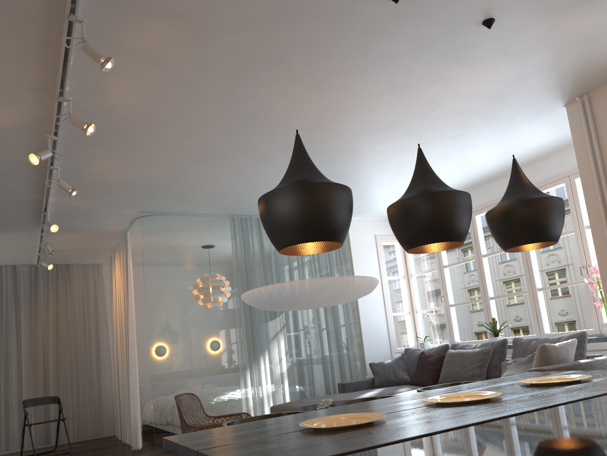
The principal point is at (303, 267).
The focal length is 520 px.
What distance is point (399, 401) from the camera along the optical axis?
2694 mm

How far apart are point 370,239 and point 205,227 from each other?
245 centimetres

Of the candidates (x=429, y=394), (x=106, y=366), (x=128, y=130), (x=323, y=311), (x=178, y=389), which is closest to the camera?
(x=429, y=394)

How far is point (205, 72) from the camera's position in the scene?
3.32 m

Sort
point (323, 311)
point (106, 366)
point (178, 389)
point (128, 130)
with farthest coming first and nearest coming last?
point (106, 366) → point (323, 311) → point (178, 389) → point (128, 130)

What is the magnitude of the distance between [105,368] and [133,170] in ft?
15.0

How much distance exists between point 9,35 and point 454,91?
2.95 m

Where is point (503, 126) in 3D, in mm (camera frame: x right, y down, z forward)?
(1820, -1278, 4769)

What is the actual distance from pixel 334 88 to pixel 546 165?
3.14 metres

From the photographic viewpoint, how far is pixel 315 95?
3781 mm

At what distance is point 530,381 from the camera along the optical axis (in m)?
2.86

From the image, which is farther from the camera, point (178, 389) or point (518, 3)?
point (178, 389)

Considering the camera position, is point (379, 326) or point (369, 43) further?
point (379, 326)

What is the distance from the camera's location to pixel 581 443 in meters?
0.41

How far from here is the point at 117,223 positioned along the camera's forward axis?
21.2 ft

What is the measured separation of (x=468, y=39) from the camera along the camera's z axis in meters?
3.29

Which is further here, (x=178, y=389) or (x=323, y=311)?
(x=323, y=311)

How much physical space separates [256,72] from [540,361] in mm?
3167

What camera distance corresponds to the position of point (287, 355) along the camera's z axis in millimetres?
6603

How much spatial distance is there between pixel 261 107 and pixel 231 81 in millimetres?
438

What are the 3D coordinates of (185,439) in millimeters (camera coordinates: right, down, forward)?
(-497, 722, 2201)

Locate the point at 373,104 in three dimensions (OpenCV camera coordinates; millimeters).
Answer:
(536, -1250, 4035)

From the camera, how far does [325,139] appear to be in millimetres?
4591
